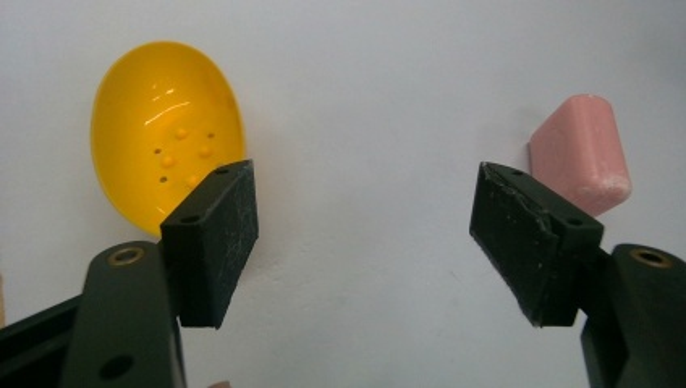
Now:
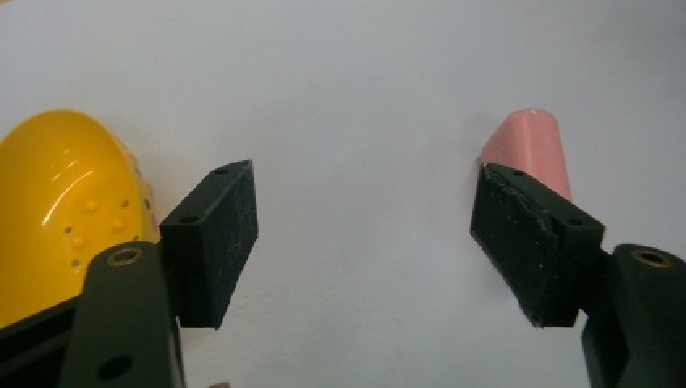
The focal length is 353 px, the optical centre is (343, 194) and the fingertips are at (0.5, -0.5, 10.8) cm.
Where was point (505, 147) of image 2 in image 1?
[560, 132]
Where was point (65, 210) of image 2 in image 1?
[156, 134]
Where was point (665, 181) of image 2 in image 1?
out of view
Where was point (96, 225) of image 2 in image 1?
[184, 149]
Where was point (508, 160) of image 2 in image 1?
[562, 145]
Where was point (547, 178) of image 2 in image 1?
[603, 163]
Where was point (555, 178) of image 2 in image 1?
[612, 163]
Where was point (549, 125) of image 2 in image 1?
[604, 111]
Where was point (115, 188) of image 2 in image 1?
[204, 120]
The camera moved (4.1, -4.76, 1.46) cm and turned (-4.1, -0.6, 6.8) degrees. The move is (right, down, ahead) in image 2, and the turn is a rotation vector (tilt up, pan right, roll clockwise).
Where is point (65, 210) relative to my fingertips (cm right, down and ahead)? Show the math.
Same point in image 1: (156, 134)
Lens distortion: small
Without the rotation = (156, 134) rotated by (4.1, 0.6, -6.8) degrees = (151, 131)
Shift in x = 151 - 65 = 86 px
Pixels from centre = 151 - 343 = -192 px
Depth = (focal length · move right - pixels from centre · move ahead) / shift = (353 · 4.1 - (-192) · 1.46) / 86 = (1447.3 - (-280.32)) / 86 = 1727.62 / 86 = 20.1 cm
Right of the camera ≈ -16.0 cm
Down from the camera ≈ 1.0 cm
From the fingertips = (right, down, depth) - fingertips = (-16.0, 1.0, 20.1) - (0.5, -0.5, 10.8) = (-16.5, 1.5, 9.3) cm
Between the fingers? no
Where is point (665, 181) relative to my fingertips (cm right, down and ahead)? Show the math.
Same point in image 1: out of view, so can't triangulate
Depth ≈ 25.0 cm
Right of the camera ≈ 23.1 cm
Down from the camera ≈ -0.9 cm
From the fingertips = (right, down, depth) - fingertips = (23.1, -0.9, 25.0) - (0.5, -0.5, 10.8) = (22.6, -0.4, 14.2) cm
Between the fingers? no
